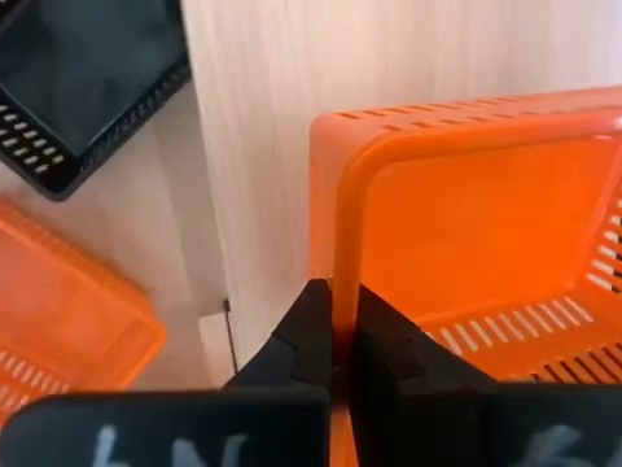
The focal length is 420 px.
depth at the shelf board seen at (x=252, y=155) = 159 mm
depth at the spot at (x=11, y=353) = 294 mm
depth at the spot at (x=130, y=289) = 298 mm
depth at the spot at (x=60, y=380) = 308 mm
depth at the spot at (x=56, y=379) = 307 mm
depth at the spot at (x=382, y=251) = 162 mm
